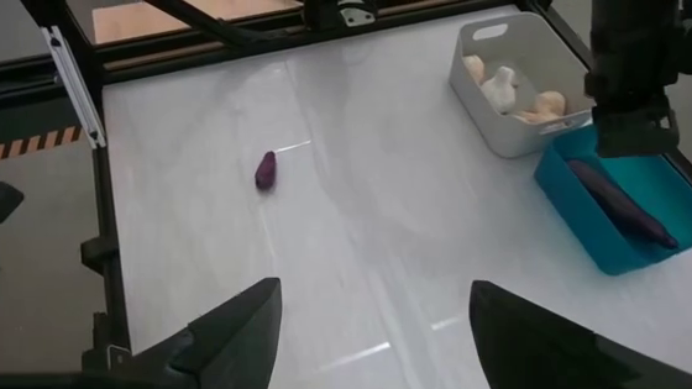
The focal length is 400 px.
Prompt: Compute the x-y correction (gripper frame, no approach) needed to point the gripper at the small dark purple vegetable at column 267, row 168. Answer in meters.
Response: The alignment correction needed for the small dark purple vegetable at column 267, row 168 in gripper coordinates is 0.105 m left and 0.057 m down.

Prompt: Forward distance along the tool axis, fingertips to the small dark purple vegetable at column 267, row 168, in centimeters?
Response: The small dark purple vegetable at column 267, row 168 is 41.2 cm ahead.

